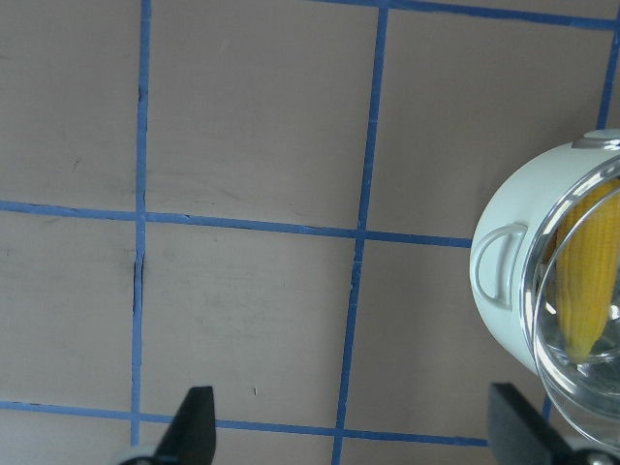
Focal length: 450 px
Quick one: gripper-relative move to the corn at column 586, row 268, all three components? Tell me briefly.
23.5 cm to the right, 0.0 cm up and 24.5 cm forward from the fingertips.
